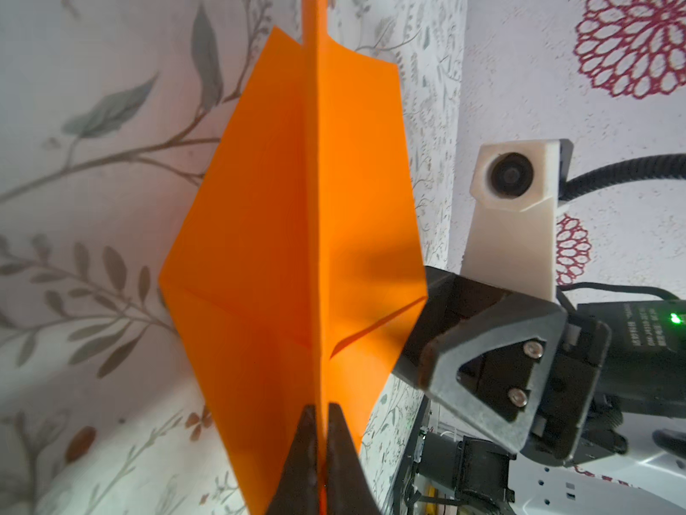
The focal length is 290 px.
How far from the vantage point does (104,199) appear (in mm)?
70

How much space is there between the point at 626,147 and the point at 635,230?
0.137m

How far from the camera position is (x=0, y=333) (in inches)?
2.19

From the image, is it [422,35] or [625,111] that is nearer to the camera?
[422,35]

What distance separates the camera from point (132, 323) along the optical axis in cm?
7.9

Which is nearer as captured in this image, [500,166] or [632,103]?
[500,166]

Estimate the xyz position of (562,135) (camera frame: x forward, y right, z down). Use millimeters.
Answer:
(559, 404, -211)

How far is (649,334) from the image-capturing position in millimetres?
176

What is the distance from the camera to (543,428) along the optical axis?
14.9 cm

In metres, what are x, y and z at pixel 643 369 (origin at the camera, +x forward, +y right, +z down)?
(0.173, 0.167, 0.058)

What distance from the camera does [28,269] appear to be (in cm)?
5.9

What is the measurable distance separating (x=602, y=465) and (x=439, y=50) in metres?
0.425

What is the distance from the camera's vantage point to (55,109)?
6.0 cm

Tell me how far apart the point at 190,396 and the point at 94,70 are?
95 millimetres

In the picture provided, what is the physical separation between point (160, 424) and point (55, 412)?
31 mm

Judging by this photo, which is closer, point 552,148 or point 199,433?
point 199,433

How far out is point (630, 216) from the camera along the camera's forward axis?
0.546 metres

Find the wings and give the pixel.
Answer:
(270, 267)
